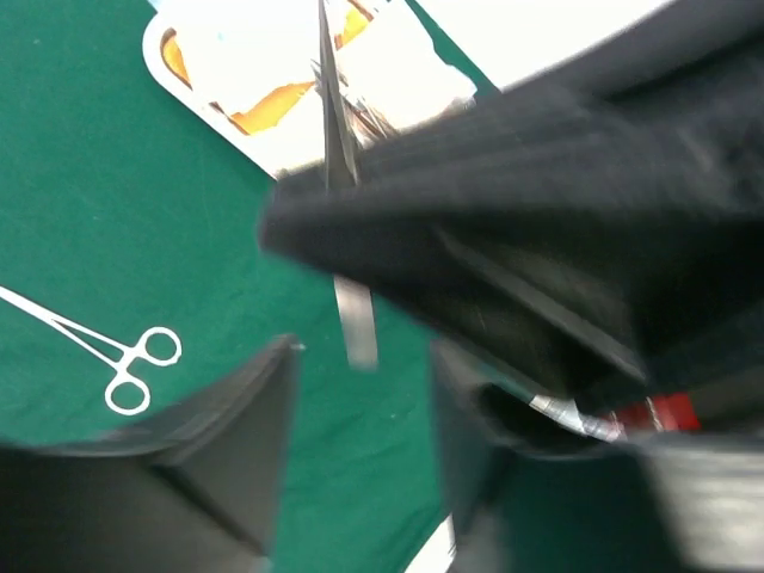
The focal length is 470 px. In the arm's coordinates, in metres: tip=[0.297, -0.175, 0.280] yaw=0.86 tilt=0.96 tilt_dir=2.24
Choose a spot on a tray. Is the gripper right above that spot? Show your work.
Tray: pixel (152, 54)
Where the gripper would land: (298, 325)
Error right in the picture: about -0.122 m
Error up in the picture: about 0.212 m
Picture right, in the arm's axes = (cos(yaw), sin(yaw)) = (cos(0.86), sin(0.86)) = (0.652, 0.758)
Picture up, in the arm's axes = (-sin(yaw), cos(yaw)) = (-0.758, 0.652)
Move = error right * picture right + error up * picture up = -0.122 * (0.652, 0.758) + 0.212 * (-0.758, 0.652) = (-0.240, 0.046) m
Goal = tip + move = (0.297, -0.175) + (-0.240, 0.046) = (0.057, -0.129) m
Length of the move = sqrt((-0.240)^2 + 0.046^2) = 0.244 m
Lined up (within 0.02 m)? 0.244 >= 0.02, so no
